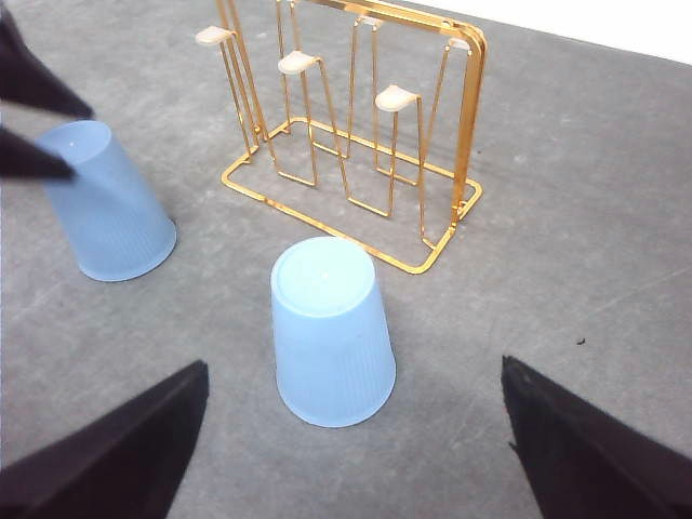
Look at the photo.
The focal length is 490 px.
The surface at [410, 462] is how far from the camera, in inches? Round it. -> 12in
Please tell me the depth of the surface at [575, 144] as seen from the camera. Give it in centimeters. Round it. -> 50cm
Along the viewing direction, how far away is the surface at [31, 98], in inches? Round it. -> 12in
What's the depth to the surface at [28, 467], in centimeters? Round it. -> 8cm
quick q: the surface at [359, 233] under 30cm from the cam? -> no
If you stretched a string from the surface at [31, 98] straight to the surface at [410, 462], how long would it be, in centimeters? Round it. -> 33cm
